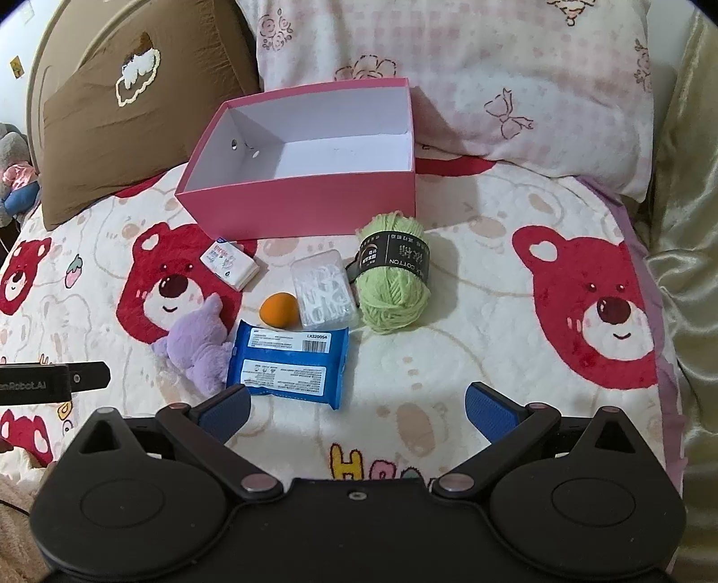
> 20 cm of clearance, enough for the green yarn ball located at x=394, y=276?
Yes
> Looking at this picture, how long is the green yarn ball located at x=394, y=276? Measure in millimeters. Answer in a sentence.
Measured end to end, the green yarn ball located at x=394, y=276 is approximately 116 mm.
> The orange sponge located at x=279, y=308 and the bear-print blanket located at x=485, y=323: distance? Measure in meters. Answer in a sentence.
Measured in 3D, the distance from the orange sponge located at x=279, y=308 to the bear-print blanket located at x=485, y=323 is 0.217 m.
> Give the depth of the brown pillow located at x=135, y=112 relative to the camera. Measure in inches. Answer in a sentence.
The camera sees the brown pillow located at x=135, y=112 at a depth of 17.0 in.
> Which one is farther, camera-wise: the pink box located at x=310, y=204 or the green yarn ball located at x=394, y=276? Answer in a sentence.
Of the pink box located at x=310, y=204 and the green yarn ball located at x=394, y=276, the more remote from the camera is the pink box.
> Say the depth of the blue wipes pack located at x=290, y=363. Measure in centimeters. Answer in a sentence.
From the lens, the blue wipes pack located at x=290, y=363 is about 32.8 cm away.
